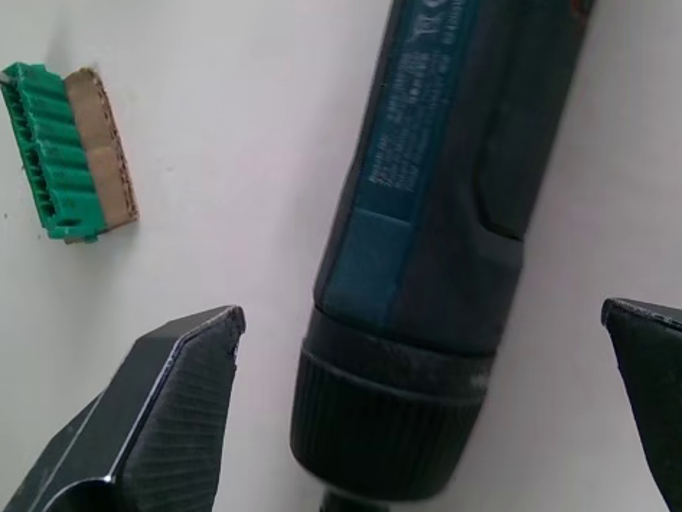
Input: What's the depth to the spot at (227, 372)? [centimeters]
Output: Close to 10.4 centimeters.
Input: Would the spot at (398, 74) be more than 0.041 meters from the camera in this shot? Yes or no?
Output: yes
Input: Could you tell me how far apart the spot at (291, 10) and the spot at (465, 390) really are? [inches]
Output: I get 3.8 inches.
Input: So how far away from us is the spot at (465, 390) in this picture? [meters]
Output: Its depth is about 0.095 meters.
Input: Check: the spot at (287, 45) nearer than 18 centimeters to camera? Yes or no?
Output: yes
